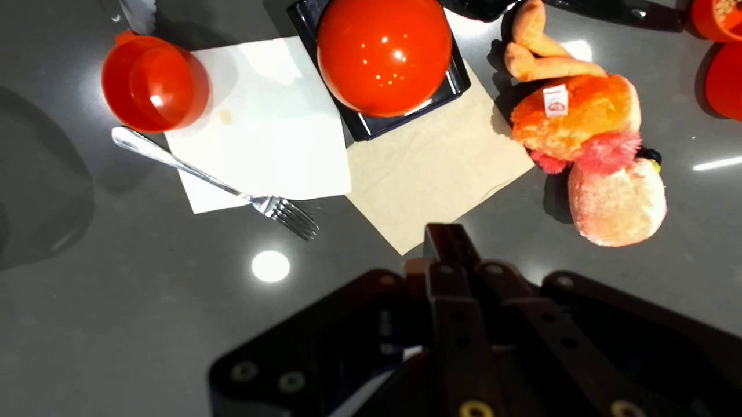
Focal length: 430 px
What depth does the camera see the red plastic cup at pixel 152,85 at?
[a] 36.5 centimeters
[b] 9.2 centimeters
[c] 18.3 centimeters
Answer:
a
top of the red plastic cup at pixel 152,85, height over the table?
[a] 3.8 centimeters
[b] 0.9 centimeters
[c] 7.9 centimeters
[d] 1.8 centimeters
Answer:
a
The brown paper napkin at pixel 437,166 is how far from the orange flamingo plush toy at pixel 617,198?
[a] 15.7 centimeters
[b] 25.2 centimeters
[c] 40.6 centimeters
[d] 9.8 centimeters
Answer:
a
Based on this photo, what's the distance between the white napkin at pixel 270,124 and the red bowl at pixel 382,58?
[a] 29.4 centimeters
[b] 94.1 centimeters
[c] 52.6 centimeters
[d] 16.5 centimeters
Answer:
d
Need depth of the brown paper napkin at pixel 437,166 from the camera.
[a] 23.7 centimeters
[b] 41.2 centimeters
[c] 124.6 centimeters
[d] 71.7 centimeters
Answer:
b
